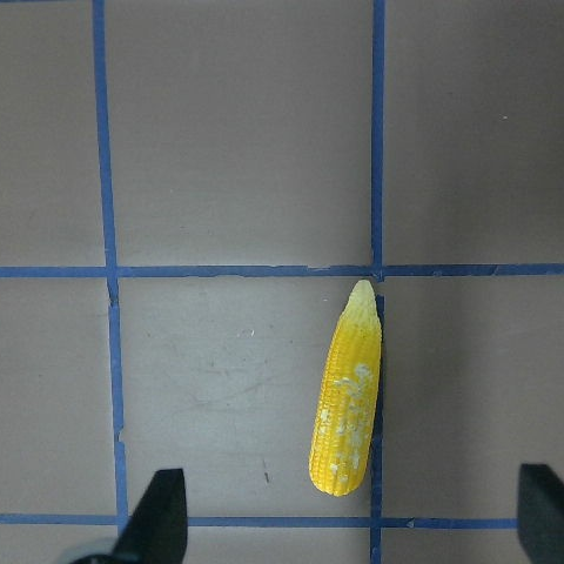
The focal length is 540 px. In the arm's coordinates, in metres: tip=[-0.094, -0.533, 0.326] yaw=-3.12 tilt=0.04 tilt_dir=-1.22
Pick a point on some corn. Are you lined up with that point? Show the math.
Corn: pixel (349, 400)
Where the gripper would land: (327, 321)
Offset right in the picture ≈ 0.017 m
Offset up in the picture ≈ -0.060 m
Picture right, in the arm's axes = (cos(yaw), sin(yaw)) = (cos(-3.12), sin(-3.12)) = (-1.000, -0.022)
Picture up, in the arm's axes = (-sin(yaw), cos(yaw)) = (0.022, -1.000)
Move = offset right · picture right + offset up · picture up = 0.017 · (-1.000, -0.022) + (-0.060) · (0.022, -1.000) = (-0.018, 0.060) m
Target = tip + move = (-0.094, -0.533) + (-0.018, 0.060) = (-0.112, -0.473) m
Length of the move = √((-0.018)² + 0.060²) = 0.063 m
Lined up (within 0.02 m)? 0.063 ≥ 0.02, so no
